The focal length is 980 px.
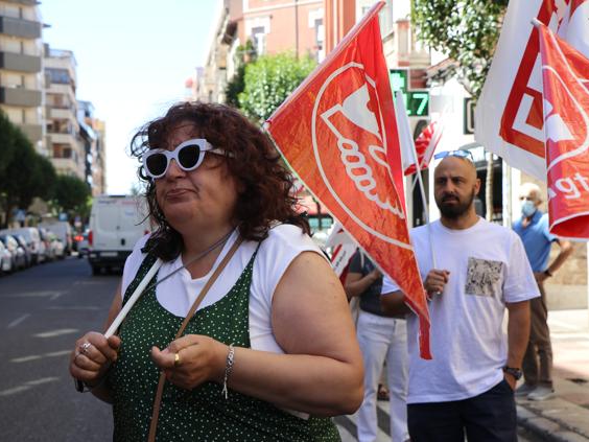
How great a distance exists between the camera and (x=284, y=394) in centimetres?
224

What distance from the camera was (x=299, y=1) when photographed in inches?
2265

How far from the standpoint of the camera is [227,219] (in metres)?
2.55

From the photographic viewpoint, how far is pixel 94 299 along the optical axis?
2138 cm

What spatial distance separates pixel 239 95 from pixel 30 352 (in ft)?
109

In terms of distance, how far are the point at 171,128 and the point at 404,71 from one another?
11.0 meters

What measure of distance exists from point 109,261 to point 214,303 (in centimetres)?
2961

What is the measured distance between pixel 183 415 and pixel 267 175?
665mm

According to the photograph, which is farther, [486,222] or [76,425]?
[76,425]

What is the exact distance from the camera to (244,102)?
1709 inches

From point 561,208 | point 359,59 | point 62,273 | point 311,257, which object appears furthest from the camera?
point 62,273

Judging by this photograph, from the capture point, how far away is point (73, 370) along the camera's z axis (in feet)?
7.94

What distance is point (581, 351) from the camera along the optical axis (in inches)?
438

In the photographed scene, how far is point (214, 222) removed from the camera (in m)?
2.53

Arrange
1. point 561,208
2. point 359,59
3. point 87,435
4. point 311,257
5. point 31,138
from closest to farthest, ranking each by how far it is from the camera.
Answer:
point 311,257 < point 561,208 < point 359,59 < point 87,435 < point 31,138

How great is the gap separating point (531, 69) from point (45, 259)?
52.0 metres

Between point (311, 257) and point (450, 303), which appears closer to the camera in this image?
point (311, 257)

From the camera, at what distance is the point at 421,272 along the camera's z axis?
4607mm

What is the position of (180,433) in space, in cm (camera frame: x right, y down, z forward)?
(-27, 50, 233)

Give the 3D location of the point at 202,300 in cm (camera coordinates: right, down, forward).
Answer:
(-22, 19, 239)

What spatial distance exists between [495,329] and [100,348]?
8.40ft

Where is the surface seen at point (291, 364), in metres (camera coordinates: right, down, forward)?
(-0.01, 0.33, 2.23)

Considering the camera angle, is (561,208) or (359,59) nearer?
(561,208)
